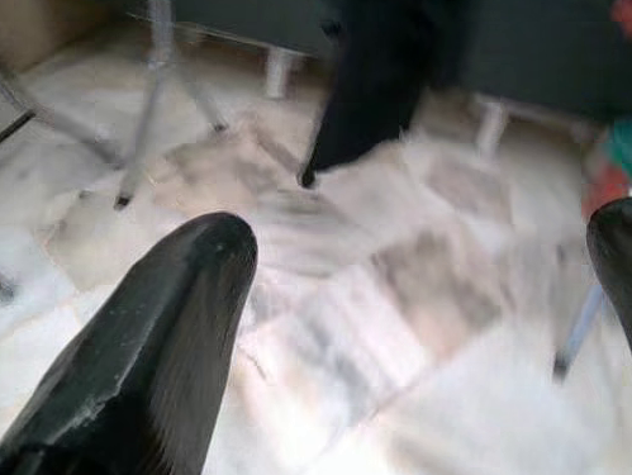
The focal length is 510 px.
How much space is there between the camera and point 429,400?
87.7 centimetres

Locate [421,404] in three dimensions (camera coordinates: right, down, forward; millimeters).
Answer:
(181, 287, 870)

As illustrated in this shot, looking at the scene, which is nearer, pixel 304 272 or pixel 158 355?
pixel 158 355

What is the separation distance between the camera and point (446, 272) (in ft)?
3.533

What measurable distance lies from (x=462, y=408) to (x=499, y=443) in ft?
0.262

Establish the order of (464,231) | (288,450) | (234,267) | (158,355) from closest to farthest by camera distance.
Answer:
(158,355) < (234,267) < (288,450) < (464,231)

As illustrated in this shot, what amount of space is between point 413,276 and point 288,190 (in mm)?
360

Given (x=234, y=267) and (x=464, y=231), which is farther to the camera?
(x=464, y=231)

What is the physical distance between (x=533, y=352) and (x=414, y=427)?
0.292 m

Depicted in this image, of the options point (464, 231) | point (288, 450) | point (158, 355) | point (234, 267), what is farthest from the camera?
point (464, 231)

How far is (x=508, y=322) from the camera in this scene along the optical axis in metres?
1.001

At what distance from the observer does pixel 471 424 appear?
2.808 feet

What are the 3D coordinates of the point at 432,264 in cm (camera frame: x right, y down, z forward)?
(25.1, 5.7, 109.0)

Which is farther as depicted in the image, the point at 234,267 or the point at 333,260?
the point at 333,260

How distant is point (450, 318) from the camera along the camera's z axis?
994 mm

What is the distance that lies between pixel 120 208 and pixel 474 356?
0.780m

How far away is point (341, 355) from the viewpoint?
36.21 inches

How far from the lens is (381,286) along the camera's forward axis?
103.2cm

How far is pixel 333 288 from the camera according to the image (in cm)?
101.8

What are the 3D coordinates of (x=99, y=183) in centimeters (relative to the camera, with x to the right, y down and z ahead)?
(-47.9, -12.0, 115.4)

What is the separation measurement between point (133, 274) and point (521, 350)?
100.0 cm

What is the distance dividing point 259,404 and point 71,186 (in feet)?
2.135

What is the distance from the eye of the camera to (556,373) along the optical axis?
0.934m
